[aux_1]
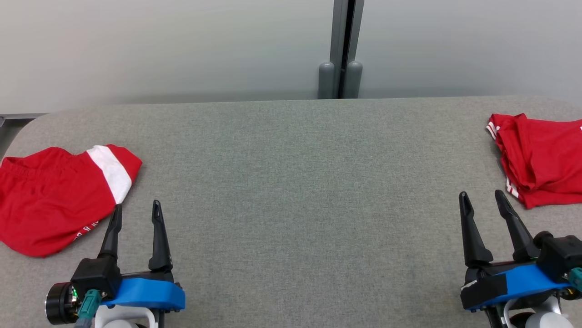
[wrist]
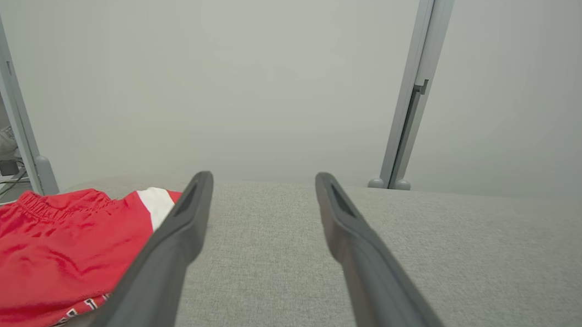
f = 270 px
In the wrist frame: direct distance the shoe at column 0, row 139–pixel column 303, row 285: 172.0 centimetres
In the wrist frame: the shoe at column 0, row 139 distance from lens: 117.0 centimetres
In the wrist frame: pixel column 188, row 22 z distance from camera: 59.5 centimetres
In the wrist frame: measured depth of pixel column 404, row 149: 72.4 centimetres
